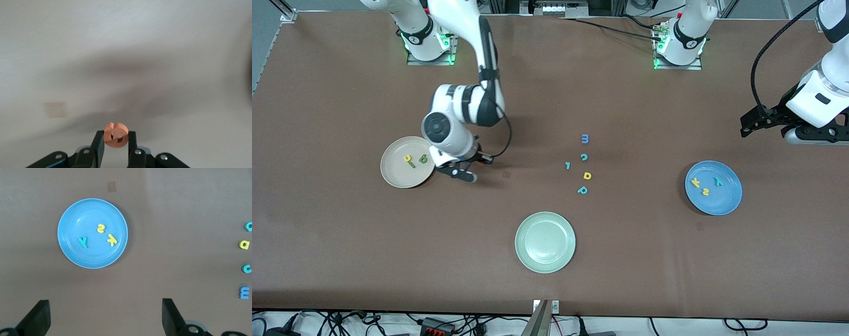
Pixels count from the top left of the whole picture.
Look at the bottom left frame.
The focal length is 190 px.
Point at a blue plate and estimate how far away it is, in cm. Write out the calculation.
Pixel: (92, 233)
Endpoints: (57, 233), (128, 233)
Span in pixels = 128 - 57 = 71 px
Physical span: about 19.9 cm
Distance from the camera = focal length * physical span / span in pixels = 190 * 19.9 / 71 = 53.3 cm
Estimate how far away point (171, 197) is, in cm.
54.0
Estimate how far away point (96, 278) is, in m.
0.567
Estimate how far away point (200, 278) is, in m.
0.559
